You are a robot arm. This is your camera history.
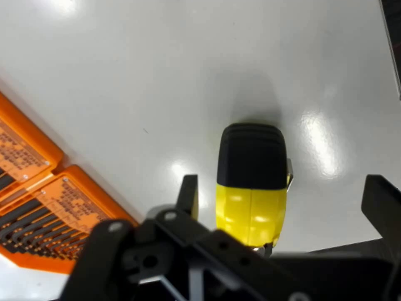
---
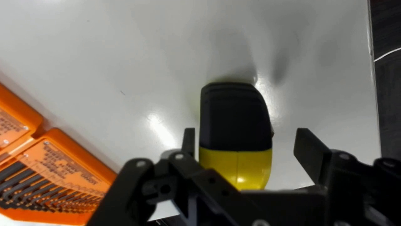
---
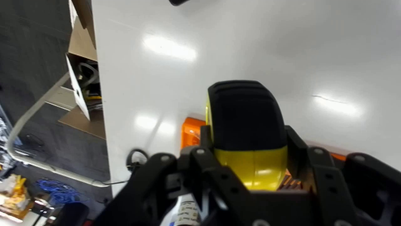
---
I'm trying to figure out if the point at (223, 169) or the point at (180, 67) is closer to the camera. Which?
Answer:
the point at (223, 169)
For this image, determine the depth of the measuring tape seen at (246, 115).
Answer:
14.1 cm
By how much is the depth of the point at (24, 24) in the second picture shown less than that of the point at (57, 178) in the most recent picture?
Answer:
295.6 cm
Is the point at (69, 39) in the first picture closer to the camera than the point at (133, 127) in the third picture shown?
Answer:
yes
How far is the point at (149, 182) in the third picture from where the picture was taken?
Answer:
9.8 cm
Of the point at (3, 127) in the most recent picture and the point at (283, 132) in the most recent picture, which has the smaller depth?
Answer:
the point at (283, 132) in the most recent picture
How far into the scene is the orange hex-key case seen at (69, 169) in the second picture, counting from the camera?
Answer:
23.8 cm
